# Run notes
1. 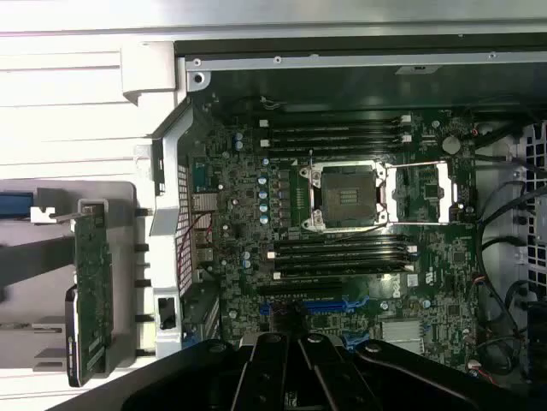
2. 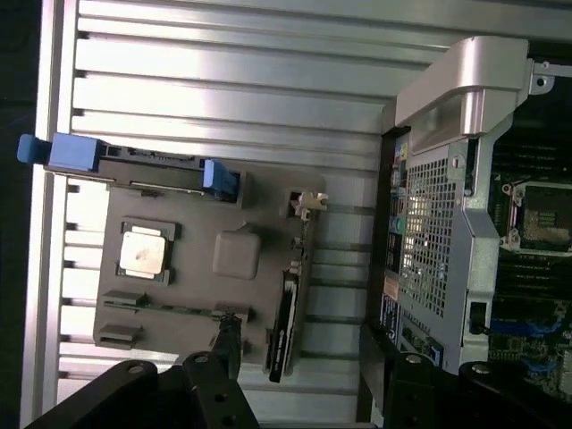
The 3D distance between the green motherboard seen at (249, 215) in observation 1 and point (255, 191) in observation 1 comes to 2.6 centimeters.
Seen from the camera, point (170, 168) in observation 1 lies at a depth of 22.2 centimeters.
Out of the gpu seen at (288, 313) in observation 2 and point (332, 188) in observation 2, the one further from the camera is point (332, 188) in observation 2.
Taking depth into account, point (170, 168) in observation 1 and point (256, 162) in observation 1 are 14.7 centimeters apart.
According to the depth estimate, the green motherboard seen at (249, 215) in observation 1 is 35.9 centimeters from the camera.
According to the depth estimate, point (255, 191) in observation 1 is 35.9 centimeters from the camera.
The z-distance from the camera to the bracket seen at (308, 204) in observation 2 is 24.9 centimeters.
